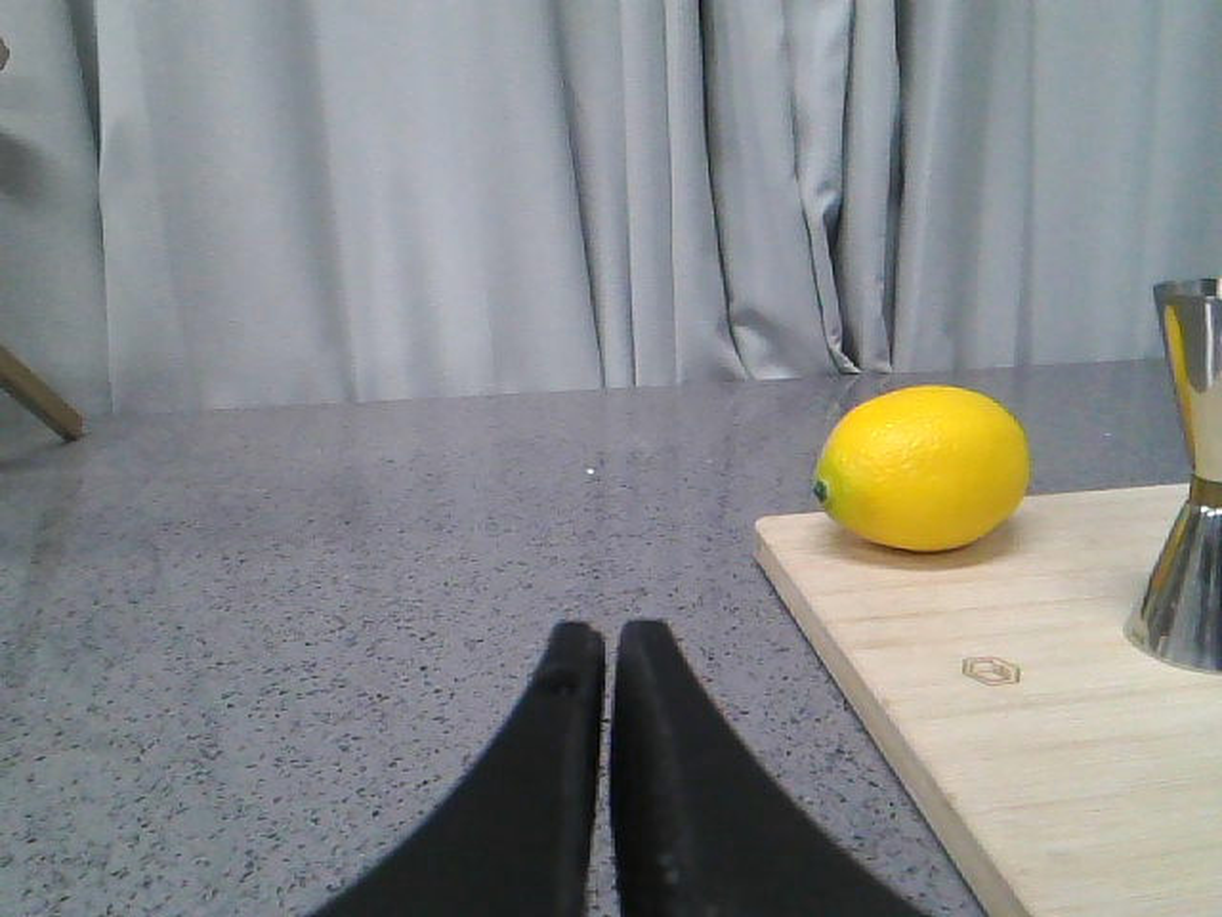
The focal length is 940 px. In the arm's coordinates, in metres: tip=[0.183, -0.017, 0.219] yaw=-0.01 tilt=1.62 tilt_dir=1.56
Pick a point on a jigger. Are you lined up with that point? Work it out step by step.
Jigger: at (1177, 621)
Spot straight below the gripper: below the picture
Gap right in the picture ≈ 0.175 m
Gap up in the picture ≈ 0.159 m
Picture right, in the arm's axes = (cos(yaw), sin(yaw)) = (cos(-0.01), sin(-0.01)) = (1.000, -0.010)
Picture up, in the arm's axes = (-sin(yaw), cos(yaw)) = (0.010, 1.000)
Move = gap right * picture right + gap up * picture up = 0.175 * (1.000, -0.010) + 0.159 * (0.010, 1.000) = (0.177, 0.157) m
Goal = tip + move = (0.183, -0.017) + (0.177, 0.157) = (0.360, 0.140) m
Distance to move = sqrt(0.177^2 + 0.157^2) = 0.237 m
Lined up (within 0.02 m)? 0.237 >= 0.02, so no
